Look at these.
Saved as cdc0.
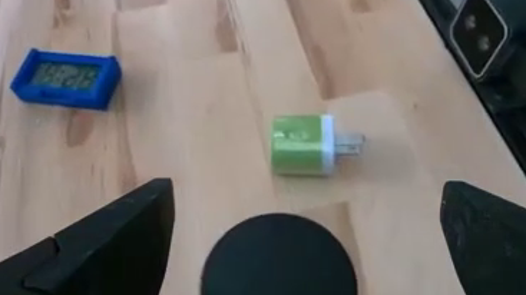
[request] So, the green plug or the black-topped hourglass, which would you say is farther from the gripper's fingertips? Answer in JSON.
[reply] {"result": "green plug"}
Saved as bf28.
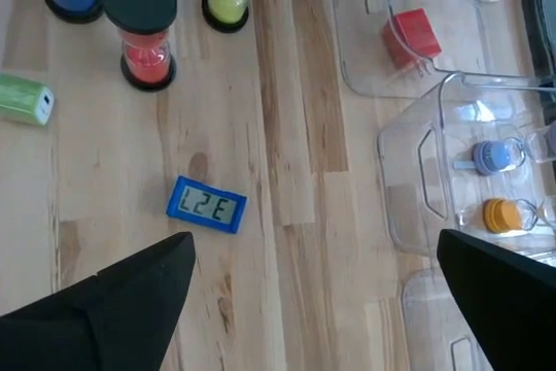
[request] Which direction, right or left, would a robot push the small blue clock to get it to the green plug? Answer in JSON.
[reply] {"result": "left"}
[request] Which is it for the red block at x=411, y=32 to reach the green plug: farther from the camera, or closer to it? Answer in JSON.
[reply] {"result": "closer"}
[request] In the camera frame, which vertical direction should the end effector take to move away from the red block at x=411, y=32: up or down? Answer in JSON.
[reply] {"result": "down"}
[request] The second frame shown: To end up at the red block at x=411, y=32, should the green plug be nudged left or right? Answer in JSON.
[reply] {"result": "right"}
